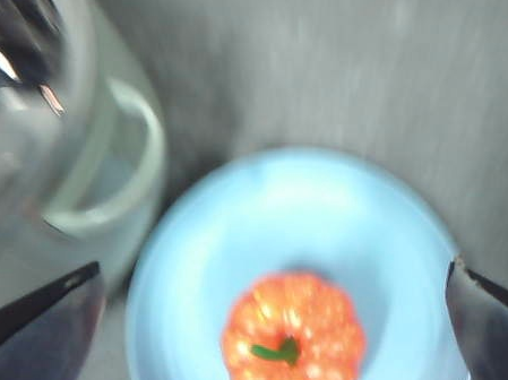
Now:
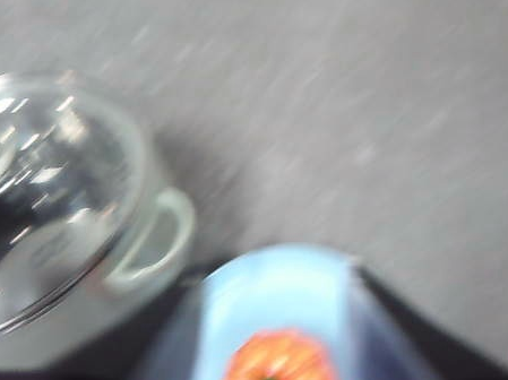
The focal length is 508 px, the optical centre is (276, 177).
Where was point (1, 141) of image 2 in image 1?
out of view
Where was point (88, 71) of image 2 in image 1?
out of view
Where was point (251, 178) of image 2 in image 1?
[249, 49]
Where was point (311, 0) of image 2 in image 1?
out of view
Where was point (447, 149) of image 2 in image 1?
out of view
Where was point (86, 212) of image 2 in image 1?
[26, 96]
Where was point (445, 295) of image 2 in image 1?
[503, 217]
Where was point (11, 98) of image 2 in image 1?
out of view
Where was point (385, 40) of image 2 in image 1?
out of view
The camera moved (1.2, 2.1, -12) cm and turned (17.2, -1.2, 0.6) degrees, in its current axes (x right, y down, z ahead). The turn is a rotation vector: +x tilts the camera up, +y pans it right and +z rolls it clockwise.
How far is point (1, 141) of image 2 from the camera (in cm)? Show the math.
Match in image 1: out of view, so can't triangulate
Depth ≈ 34.5 cm
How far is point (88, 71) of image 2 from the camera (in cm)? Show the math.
Match in image 1: out of view, so can't triangulate
Depth ≈ 65.4 cm
